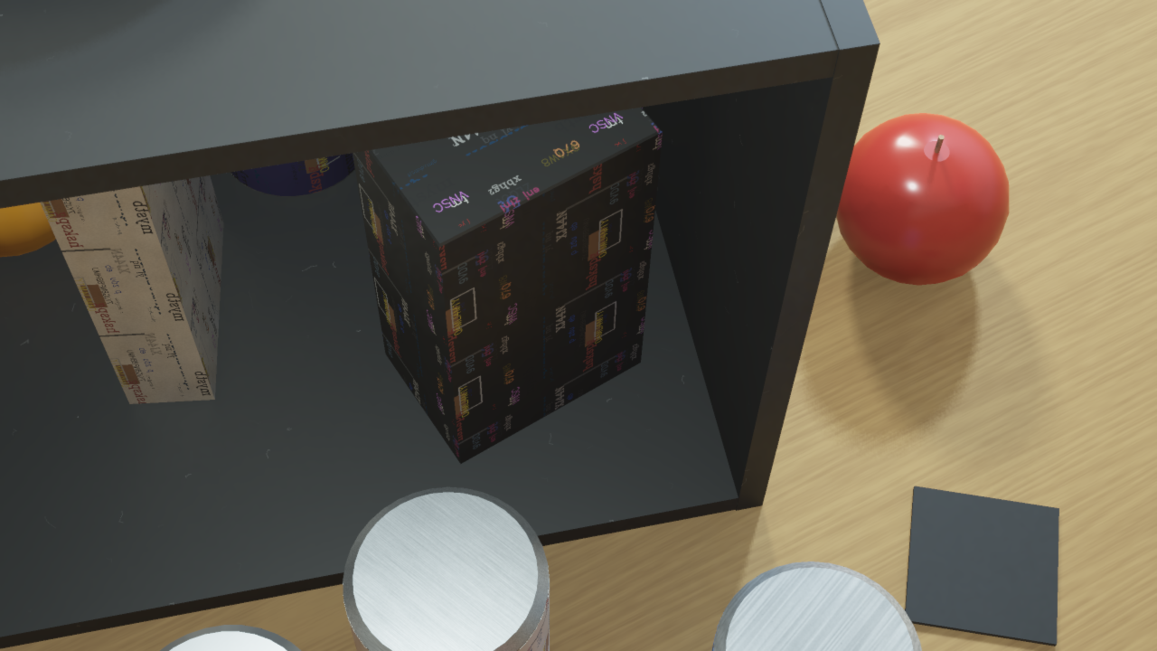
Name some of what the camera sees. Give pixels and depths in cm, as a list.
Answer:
- tile (983, 566): 71.9 cm

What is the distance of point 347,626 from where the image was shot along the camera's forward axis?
70.3cm

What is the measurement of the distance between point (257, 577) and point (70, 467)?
99mm

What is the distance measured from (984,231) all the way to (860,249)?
0.056m

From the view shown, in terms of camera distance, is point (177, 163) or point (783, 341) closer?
point (177, 163)

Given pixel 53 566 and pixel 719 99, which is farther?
pixel 53 566

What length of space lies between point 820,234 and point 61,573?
357 millimetres

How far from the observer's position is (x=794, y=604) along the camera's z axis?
59.4cm

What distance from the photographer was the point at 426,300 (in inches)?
25.18

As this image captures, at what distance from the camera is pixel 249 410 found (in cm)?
74.2

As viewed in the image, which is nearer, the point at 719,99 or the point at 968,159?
the point at 719,99

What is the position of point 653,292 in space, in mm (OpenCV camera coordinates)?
(35, -15, 777)

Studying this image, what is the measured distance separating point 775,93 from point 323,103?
0.532 ft

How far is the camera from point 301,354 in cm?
75.7

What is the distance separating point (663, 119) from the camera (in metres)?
0.745

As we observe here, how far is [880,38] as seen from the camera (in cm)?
87.6

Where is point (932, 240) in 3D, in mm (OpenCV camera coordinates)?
(157, -38, 743)

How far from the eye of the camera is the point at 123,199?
61.3 centimetres
